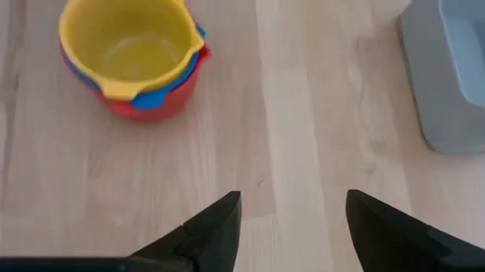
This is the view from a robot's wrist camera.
the small yellow measuring cup at pixel (132,39) distance to camera:
208mm
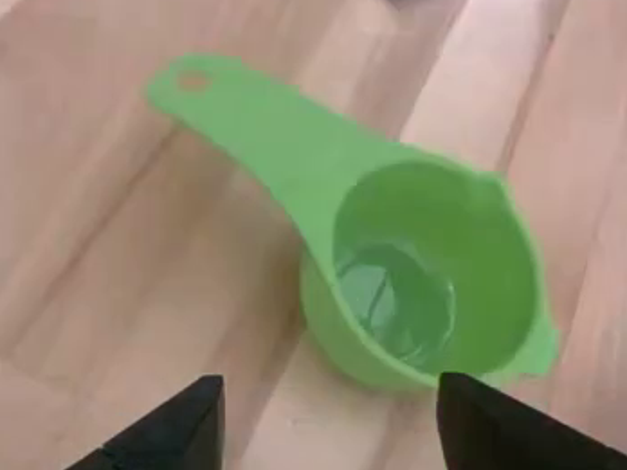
the green cup at pixel (424,299) distance to camera:
197mm
